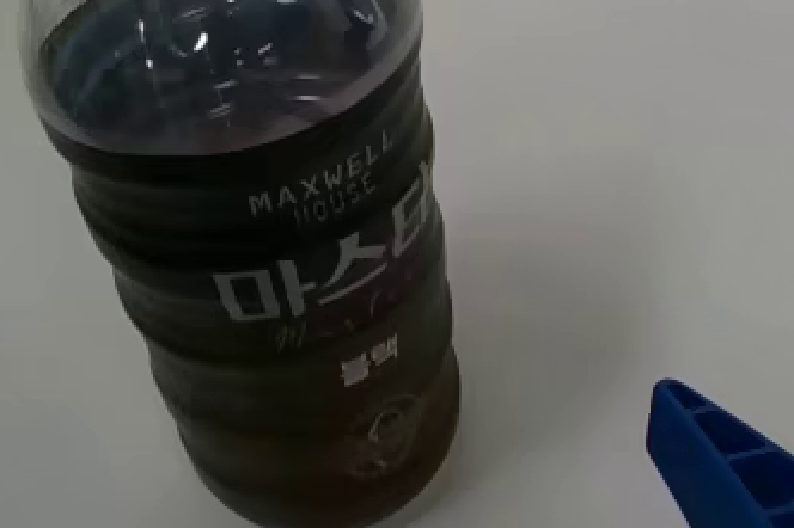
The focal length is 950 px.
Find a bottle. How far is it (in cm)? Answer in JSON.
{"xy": [228, 63], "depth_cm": 13.9}
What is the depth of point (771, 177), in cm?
27.9
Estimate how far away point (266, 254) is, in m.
0.157
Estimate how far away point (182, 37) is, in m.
0.139
